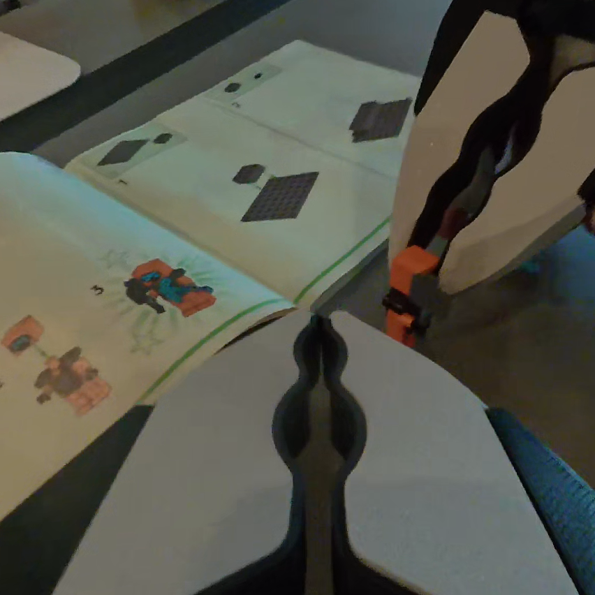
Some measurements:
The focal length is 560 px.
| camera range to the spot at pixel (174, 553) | 7 cm |
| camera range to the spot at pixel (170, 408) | 9 cm |
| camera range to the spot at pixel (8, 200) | 27 cm |
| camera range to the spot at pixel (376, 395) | 10 cm |
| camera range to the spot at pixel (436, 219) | 20 cm |
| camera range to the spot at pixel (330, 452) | 20 cm |
